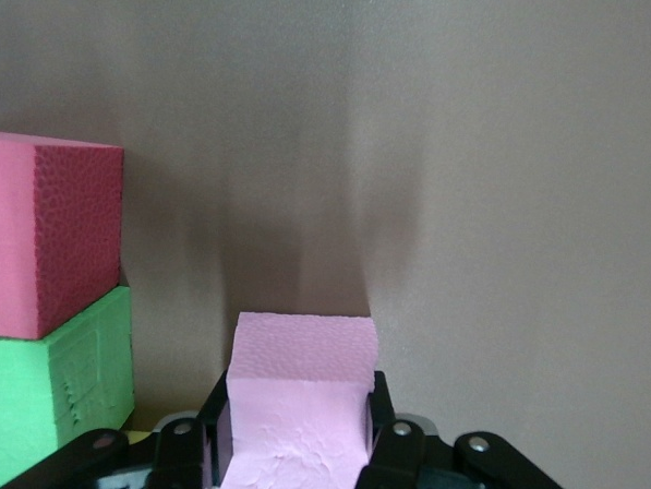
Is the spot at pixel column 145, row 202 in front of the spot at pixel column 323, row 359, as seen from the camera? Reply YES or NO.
NO
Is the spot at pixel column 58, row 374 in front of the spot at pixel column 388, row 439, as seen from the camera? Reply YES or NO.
NO
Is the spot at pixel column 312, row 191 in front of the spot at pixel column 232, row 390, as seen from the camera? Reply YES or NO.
NO
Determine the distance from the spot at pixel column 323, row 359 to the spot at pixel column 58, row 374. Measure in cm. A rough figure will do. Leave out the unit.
9
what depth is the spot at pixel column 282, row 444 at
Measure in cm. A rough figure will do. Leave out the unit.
14
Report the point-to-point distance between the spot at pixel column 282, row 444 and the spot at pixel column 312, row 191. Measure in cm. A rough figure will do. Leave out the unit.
10
